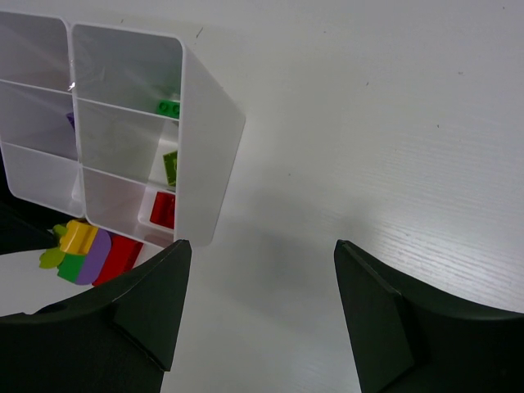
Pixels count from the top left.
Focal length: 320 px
The gripper backs away from the separate orange lego at (77, 241) by moving to the right.
As seen in the photo, from the gripper the purple block at (101, 247) is off to the left.
